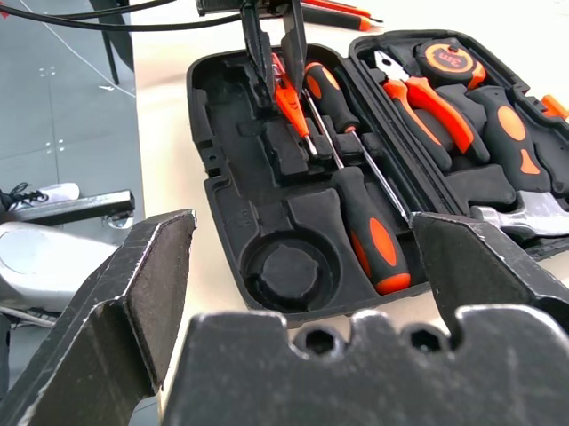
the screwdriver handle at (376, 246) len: 87 millimetres
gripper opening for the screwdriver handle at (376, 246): 23 millimetres
